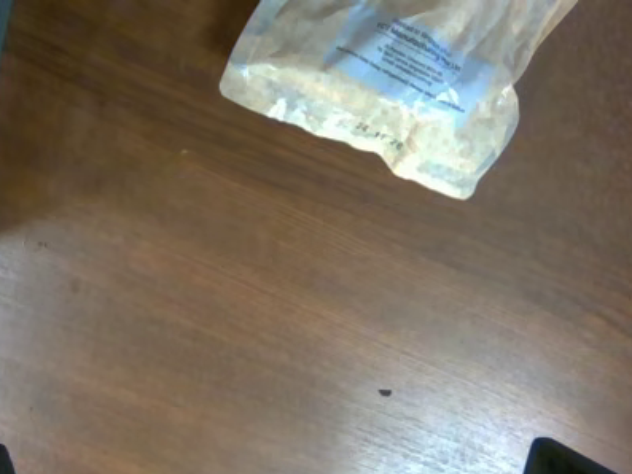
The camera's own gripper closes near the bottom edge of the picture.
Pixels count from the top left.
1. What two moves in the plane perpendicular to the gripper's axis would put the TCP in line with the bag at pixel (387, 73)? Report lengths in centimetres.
Right: 5.2 cm, up: 5.6 cm.
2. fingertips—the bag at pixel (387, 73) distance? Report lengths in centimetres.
20.1 cm.
